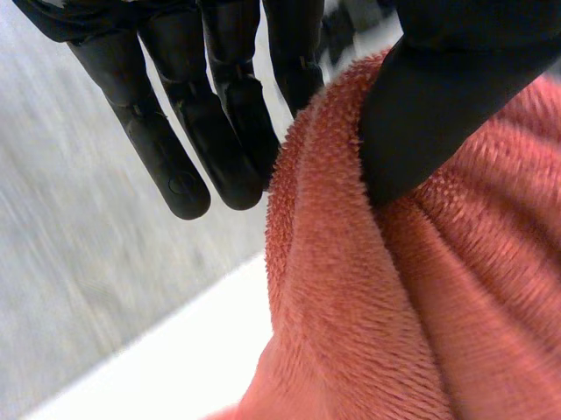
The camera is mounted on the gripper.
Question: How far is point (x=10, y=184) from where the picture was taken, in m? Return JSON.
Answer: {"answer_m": 0.522}

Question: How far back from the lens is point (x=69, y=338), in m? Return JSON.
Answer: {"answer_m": 0.548}

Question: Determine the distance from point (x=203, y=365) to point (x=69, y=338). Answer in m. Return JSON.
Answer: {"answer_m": 0.267}

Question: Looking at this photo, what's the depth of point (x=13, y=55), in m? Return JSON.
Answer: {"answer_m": 0.537}

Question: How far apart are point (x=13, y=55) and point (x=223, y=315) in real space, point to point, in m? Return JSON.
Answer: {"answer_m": 0.529}

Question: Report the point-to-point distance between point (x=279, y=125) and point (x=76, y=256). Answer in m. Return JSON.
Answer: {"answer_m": 0.528}

